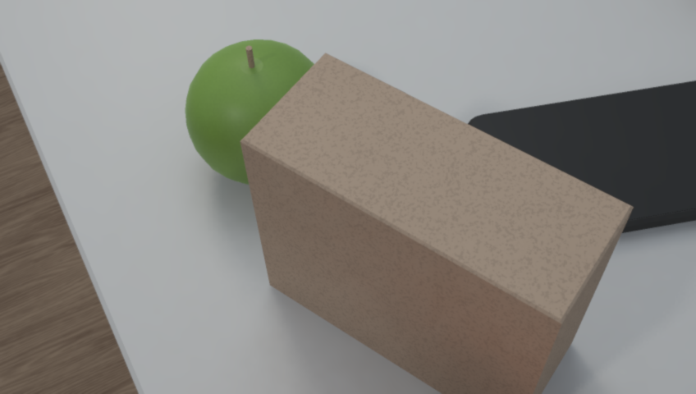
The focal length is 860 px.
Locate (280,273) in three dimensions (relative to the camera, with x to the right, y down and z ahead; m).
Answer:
(-0.026, 0.030, 0.334)

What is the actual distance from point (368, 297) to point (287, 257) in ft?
0.121

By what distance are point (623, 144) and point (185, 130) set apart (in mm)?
198

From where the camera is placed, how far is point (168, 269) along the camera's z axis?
35.6cm

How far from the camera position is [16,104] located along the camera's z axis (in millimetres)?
1657

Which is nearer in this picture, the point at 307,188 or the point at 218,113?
the point at 307,188

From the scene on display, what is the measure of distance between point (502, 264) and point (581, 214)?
3.0cm

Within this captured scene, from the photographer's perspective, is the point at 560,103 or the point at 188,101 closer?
the point at 188,101

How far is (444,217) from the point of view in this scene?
0.253 meters

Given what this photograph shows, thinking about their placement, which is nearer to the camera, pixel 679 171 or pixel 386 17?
pixel 679 171

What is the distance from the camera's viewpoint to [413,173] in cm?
26.2

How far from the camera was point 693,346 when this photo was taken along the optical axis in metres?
0.331

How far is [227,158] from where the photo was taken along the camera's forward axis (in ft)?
1.132

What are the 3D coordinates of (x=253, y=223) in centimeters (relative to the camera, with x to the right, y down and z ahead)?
(-4.1, 1.1, 36.8)

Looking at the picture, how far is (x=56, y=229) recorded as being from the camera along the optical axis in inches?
58.77

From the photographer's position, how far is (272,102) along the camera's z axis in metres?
0.336

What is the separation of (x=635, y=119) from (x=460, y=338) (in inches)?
6.40
